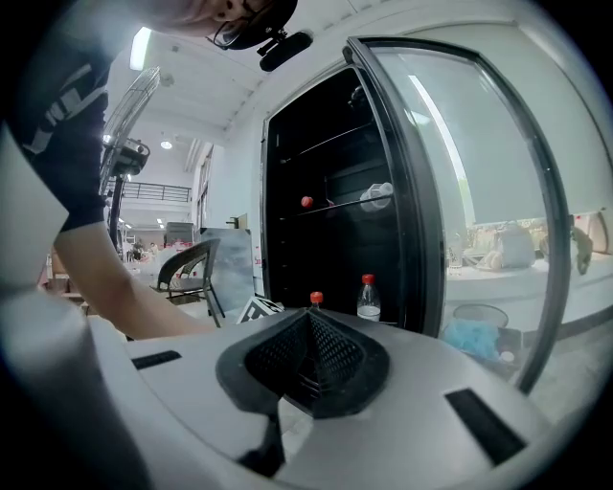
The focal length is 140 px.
Q1. Depth to the point at (224, 278), please.
A1. 1.3 m

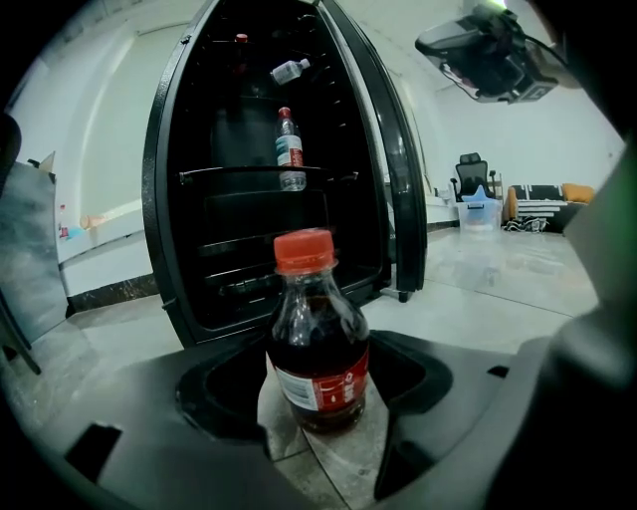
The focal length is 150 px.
Q2. Depth to the point at (291, 225), please.
A2. 0.3 m

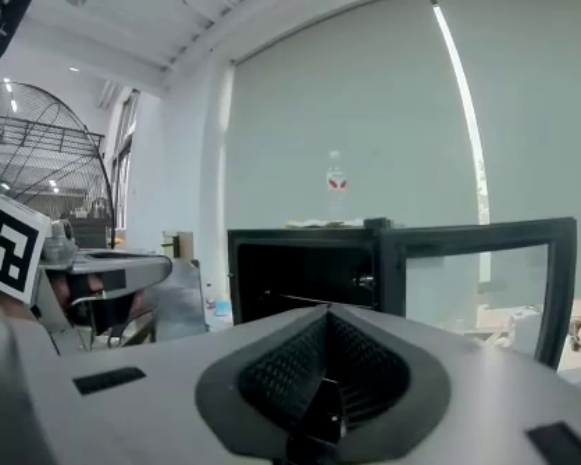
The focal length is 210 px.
Q3. Depth to the point at (406, 210), please.
A3. 0.9 m

